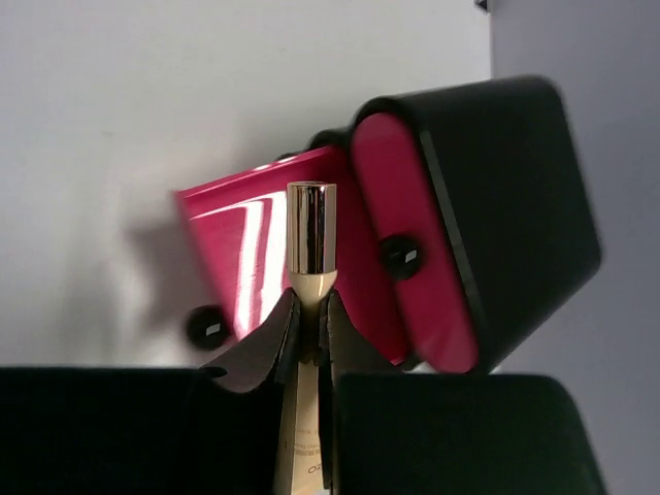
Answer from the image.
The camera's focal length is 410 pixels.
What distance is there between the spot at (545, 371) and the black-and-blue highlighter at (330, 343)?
I can't tell, because I don't see any black-and-blue highlighter.
